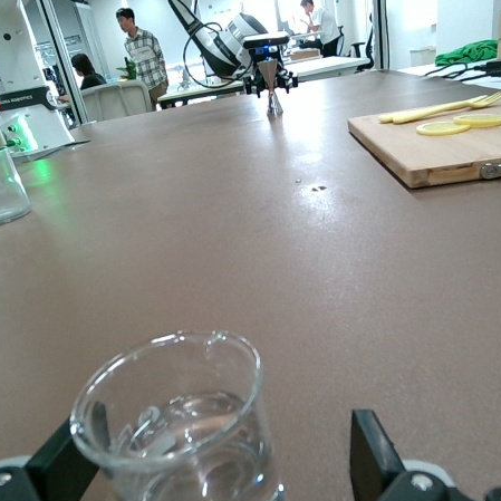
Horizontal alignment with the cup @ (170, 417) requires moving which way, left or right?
left
